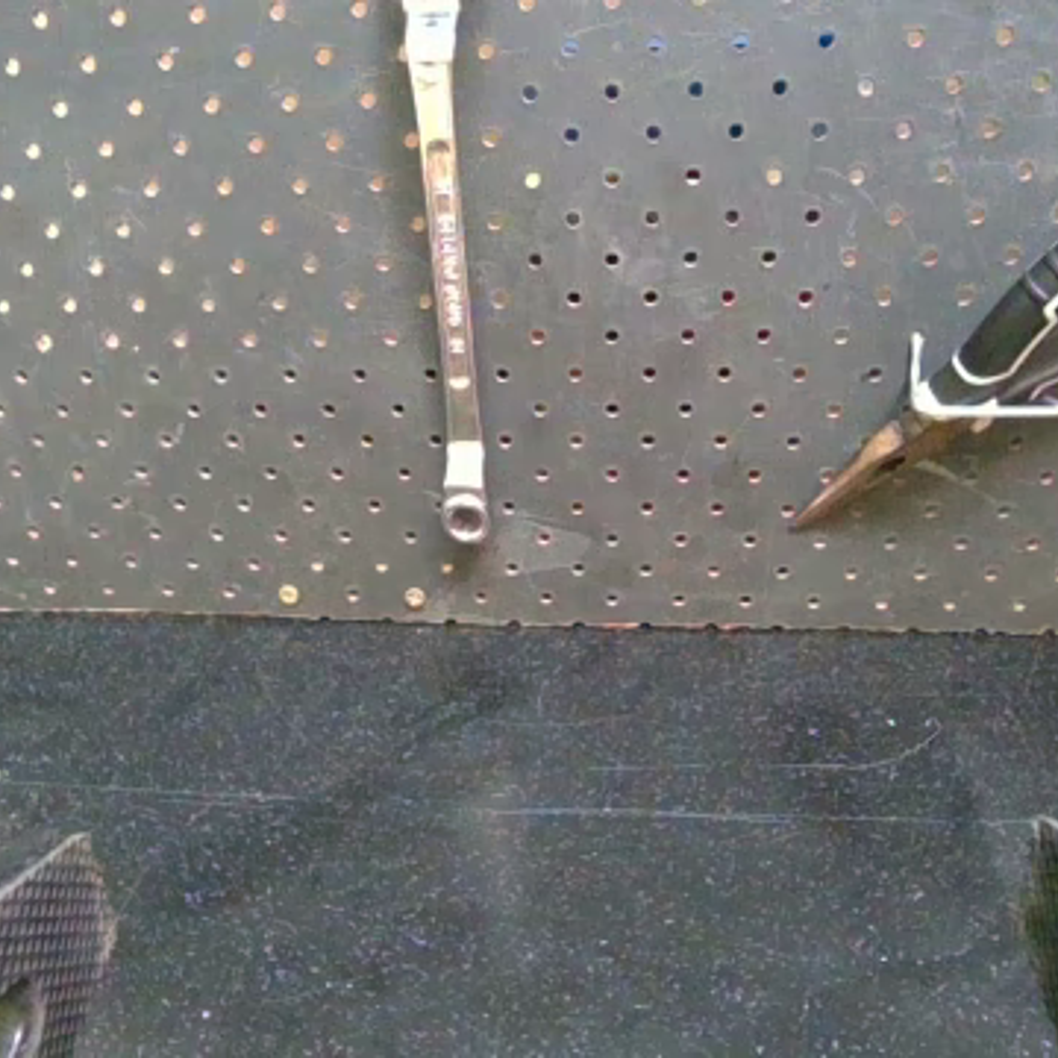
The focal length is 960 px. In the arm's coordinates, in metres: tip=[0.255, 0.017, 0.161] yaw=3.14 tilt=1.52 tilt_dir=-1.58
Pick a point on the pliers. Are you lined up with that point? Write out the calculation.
Pliers: pixel (1021, 354)
Spot straight below the gripper: below the picture
Offset right in the picture ≈ 0.132 m
Offset up in the picture ≈ 0.218 m
Picture right, in the arm's axes = (cos(yaw), sin(yaw)) = (cos(3.14), sin(3.14)) = (-1.000, 0.002)
Picture up, in the arm's axes = (-sin(yaw), cos(yaw)) = (-0.002, -1.000)
Move = offset right * picture right + offset up * picture up = 0.132 * (-1.000, 0.002) + 0.218 * (-0.002, -1.000) = (-0.132, -0.218) m
Goal = tip + move = (0.255, 0.017) + (-0.132, -0.218) = (0.123, -0.201) m
Length of the move = sqrt((-0.132)^2 + (-0.218)^2) = 0.255 m
Lined up (within 0.02 m)? 0.255 >= 0.02, so no
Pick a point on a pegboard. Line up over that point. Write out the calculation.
Pegboard: pixel (48, 216)
Spot straight below the gripper: below the picture
Offset right in the picture ≈ -0.188 m
Offset up in the picture ≈ 0.264 m
Picture right, in the arm's axes = (cos(yaw), sin(yaw)) = (cos(3.14), sin(3.14)) = (-1.000, 0.002)
Picture up, in the arm's axes = (-sin(yaw), cos(yaw)) = (-0.002, -1.000)
Move = offset right * picture right + offset up * picture up = -0.188 * (-1.000, 0.002) + 0.264 * (-0.002, -1.000) = (0.187, -0.264) m
Goal = tip + move = (0.255, 0.017) + (0.187, -0.264) = (0.442, -0.247) m
Length of the move = sqrt(0.187^2 + (-0.264)^2) = 0.324 m
Lined up before the move (within 0.02 m)? 0.324 >= 0.02, so no
